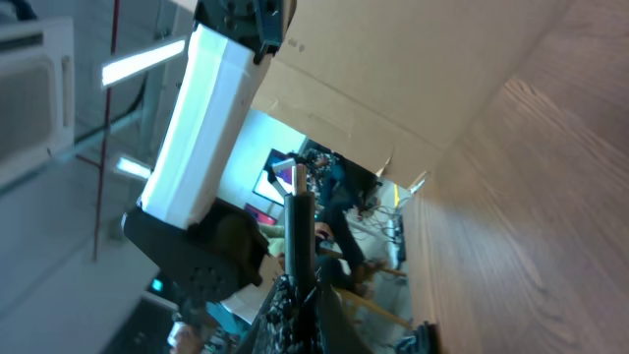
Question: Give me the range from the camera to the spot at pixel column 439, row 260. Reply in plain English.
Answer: The range from the camera to the spot at pixel column 439, row 260 is 0.62m.

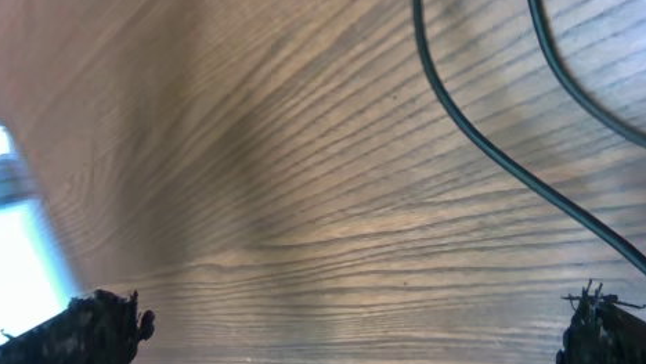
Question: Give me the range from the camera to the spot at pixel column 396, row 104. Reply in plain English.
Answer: The range from the camera to the spot at pixel column 396, row 104 is 0.23m.

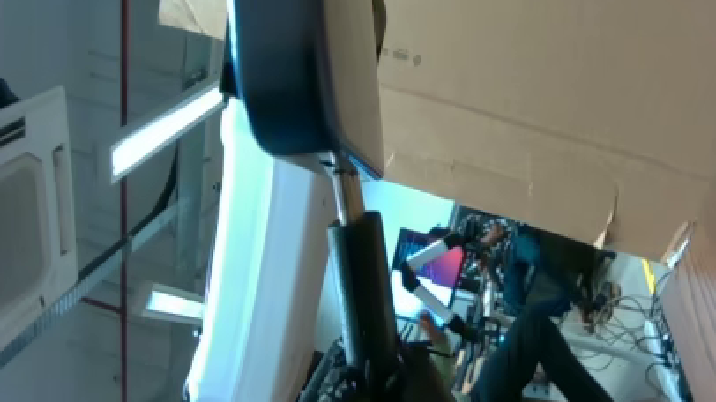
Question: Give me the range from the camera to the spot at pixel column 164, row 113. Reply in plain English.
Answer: The range from the camera to the spot at pixel column 164, row 113 is 2.99m.

